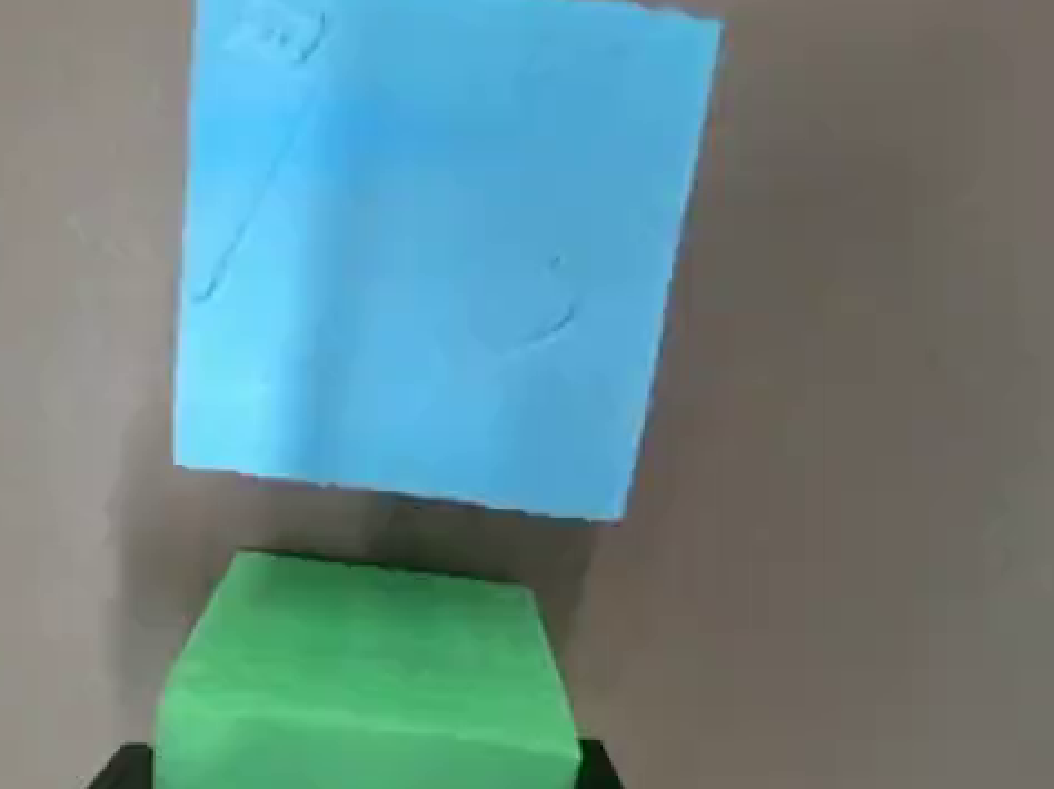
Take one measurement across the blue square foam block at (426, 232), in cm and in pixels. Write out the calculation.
Physical size ≈ 5.9 cm
Opposite edges: (184, 200), (671, 265)
Size in the image = √((671 - 184)² + (265 - 200)²) = 491 px
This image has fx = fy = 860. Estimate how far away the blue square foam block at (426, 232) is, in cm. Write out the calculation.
Depth = focal length · physical size / size in the image = 860 · 5.9 / 491 = 10.3 cm
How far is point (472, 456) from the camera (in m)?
0.111
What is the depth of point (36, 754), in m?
0.185
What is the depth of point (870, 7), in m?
0.149
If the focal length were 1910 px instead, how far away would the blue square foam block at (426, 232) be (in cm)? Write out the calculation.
Depth = focal length · physical size / size in the image = 1910 · 5.9 / 491 = 23.0 cm
